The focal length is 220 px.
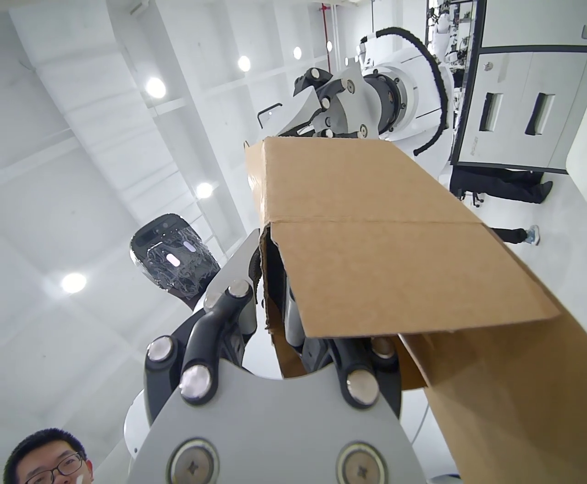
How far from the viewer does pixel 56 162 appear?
93.31 inches

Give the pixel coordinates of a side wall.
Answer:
(274,320)

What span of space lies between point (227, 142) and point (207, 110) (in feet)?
1.922

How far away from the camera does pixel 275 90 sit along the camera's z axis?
4750 mm

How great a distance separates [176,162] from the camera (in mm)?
3578

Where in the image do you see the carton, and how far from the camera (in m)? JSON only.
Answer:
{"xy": [367, 182], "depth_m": 0.108}

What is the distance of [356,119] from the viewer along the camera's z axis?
19.0 centimetres

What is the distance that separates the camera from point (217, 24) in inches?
149.96

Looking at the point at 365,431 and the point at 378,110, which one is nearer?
the point at 365,431

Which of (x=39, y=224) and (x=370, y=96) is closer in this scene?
(x=370, y=96)

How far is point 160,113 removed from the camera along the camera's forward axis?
328.2 centimetres

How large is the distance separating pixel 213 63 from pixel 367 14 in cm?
443.5

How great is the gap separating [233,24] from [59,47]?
300.2 cm

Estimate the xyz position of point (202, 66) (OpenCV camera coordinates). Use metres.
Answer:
(-1.344, -2.911, 3.674)

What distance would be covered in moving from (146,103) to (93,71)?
0.737 m

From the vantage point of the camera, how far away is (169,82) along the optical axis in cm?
347.9

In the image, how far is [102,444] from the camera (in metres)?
3.080

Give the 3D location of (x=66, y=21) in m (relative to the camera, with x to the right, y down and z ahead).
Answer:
(-2.434, -2.465, 2.198)

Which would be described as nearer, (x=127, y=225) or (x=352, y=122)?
(x=352, y=122)
